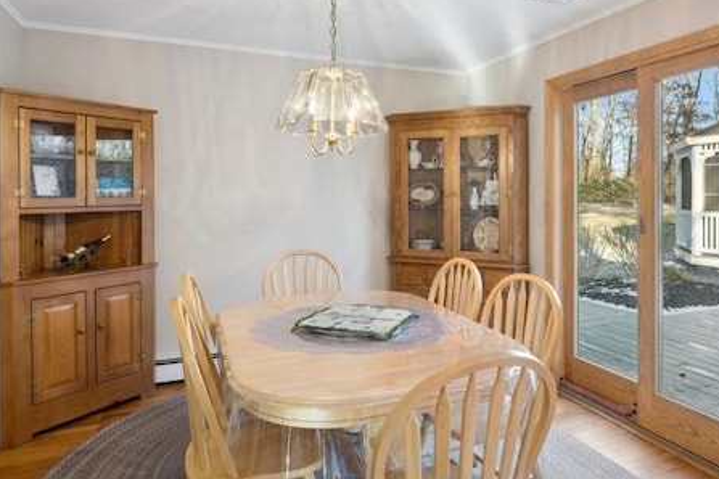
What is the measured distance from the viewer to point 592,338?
129 inches

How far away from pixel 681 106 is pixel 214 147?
2.93 m

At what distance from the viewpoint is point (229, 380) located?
167 centimetres

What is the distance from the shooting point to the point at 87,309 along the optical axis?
10.5 ft

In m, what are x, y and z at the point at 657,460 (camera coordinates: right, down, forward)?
(1.44, 1.07, 2.53)

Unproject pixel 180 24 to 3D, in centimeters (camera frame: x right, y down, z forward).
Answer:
(-110, -134, 336)

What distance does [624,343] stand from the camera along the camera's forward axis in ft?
9.89

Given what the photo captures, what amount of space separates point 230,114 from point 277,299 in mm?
1728

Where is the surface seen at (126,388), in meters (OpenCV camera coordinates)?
(-1.39, 0.89, 3.43)

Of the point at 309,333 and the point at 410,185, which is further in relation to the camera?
the point at 410,185

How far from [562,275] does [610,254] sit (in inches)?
15.1

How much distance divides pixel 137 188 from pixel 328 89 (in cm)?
176

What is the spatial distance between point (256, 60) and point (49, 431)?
2606mm

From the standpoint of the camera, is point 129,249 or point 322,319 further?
point 129,249

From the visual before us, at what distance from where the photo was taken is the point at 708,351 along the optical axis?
249cm

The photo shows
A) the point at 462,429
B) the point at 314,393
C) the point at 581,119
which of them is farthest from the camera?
the point at 581,119

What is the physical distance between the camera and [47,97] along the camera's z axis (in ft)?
9.82

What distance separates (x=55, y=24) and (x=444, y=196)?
8.96ft

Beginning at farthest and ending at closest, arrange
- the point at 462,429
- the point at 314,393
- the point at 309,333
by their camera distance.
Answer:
the point at 309,333, the point at 314,393, the point at 462,429

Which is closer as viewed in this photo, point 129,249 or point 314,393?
point 314,393

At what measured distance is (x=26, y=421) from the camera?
2978 mm

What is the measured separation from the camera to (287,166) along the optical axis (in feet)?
13.1

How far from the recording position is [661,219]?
2661 mm
